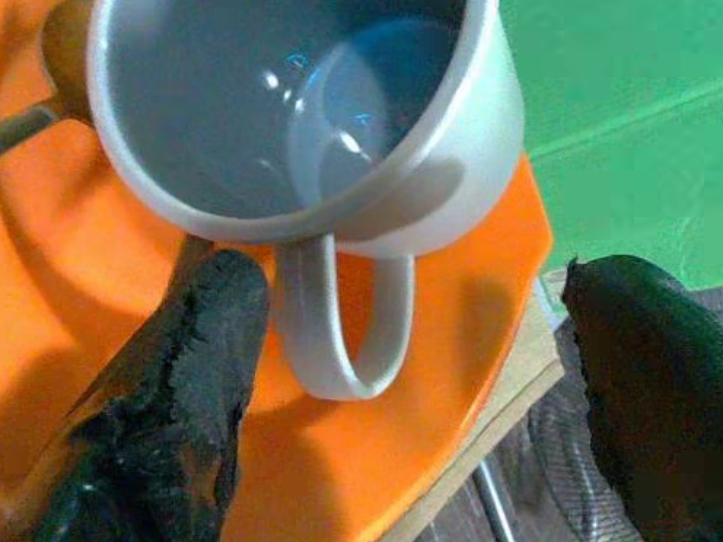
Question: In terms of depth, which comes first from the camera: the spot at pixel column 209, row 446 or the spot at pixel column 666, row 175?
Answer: the spot at pixel column 209, row 446

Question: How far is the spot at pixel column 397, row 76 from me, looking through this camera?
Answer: 15.8cm

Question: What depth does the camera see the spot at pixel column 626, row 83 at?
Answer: 23.3cm

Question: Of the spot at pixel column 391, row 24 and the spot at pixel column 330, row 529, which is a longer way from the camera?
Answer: the spot at pixel column 391, row 24

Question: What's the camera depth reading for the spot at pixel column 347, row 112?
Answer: 16.3cm

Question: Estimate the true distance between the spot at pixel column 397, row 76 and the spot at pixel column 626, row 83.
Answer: 12.7cm

